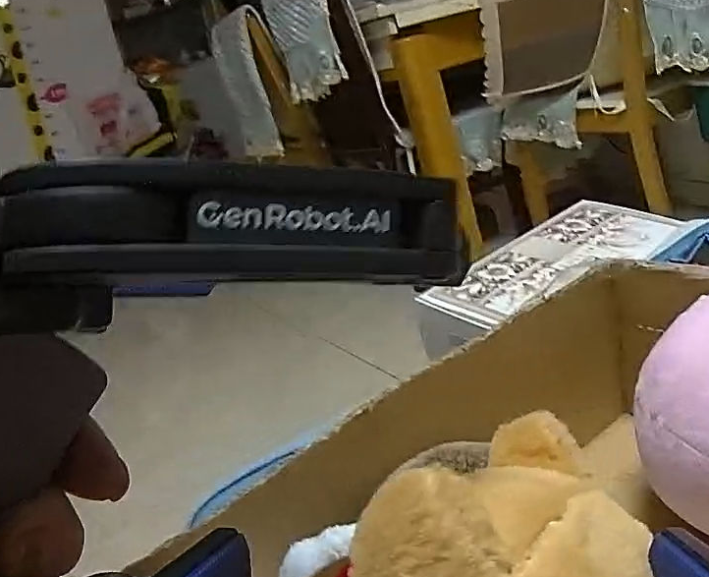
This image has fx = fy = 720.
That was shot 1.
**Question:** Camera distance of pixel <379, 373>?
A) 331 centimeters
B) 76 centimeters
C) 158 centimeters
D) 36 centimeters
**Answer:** C)

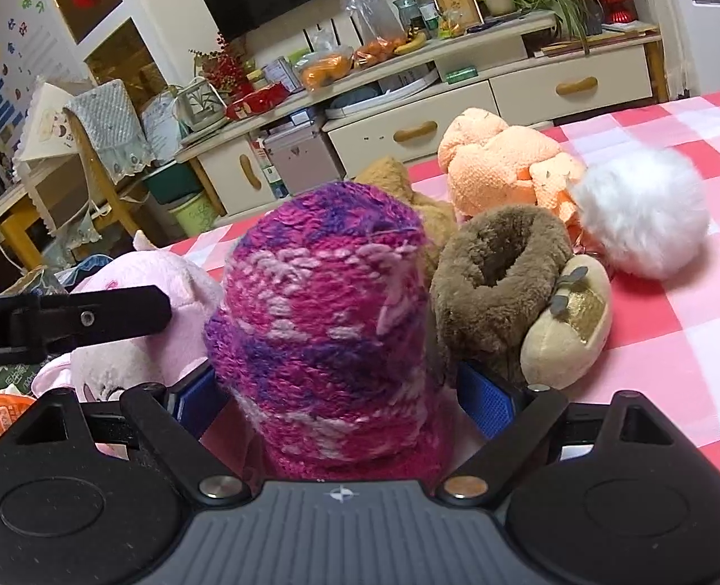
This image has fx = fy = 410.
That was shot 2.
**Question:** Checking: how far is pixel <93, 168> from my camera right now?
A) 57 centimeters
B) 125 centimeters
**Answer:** B)

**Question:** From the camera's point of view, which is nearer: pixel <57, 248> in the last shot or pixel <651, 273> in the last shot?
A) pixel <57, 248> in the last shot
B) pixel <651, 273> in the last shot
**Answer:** B)

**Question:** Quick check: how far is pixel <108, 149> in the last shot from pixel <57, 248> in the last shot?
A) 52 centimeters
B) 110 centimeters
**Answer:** A)

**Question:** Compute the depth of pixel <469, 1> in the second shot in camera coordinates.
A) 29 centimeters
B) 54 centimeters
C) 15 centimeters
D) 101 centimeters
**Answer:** D)

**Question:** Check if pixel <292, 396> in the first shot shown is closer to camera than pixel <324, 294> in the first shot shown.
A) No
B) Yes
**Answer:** B)

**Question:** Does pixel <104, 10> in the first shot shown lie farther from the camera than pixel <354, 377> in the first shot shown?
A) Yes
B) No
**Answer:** A)

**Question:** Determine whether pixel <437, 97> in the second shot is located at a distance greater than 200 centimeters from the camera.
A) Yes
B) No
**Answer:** B)

